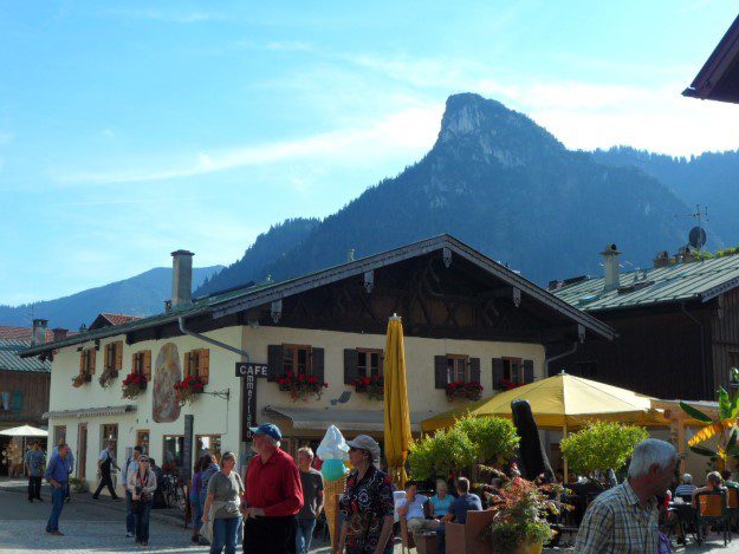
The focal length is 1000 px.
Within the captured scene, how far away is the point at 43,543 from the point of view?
1582 centimetres

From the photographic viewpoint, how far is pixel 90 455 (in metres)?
29.6

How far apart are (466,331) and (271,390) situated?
5.81m

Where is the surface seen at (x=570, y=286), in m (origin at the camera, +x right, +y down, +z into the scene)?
(7.60, 0.36, 37.74)

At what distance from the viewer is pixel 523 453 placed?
15.4 m

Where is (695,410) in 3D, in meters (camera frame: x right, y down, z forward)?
(5.01, 2.05, 15.31)

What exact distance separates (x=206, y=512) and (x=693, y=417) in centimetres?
881

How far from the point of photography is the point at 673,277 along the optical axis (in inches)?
1237

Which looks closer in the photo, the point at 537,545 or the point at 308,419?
the point at 537,545

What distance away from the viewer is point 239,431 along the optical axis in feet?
71.8

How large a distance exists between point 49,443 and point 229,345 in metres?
14.0

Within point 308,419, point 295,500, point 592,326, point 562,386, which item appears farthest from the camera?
point 592,326

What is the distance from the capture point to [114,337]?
2855 cm

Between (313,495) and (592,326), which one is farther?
(592,326)

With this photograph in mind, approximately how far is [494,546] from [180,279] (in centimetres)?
1904

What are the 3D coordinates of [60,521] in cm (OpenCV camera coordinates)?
(-622, 494, 2014)

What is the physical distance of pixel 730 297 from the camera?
28.4m

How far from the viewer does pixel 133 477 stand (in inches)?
622

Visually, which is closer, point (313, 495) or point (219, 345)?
point (313, 495)

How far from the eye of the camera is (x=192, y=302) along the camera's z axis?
2897 centimetres

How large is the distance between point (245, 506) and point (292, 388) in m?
14.7

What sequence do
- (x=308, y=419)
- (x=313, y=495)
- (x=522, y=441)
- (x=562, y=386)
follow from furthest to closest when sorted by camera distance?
1. (x=308, y=419)
2. (x=562, y=386)
3. (x=522, y=441)
4. (x=313, y=495)

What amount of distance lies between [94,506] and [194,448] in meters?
3.43
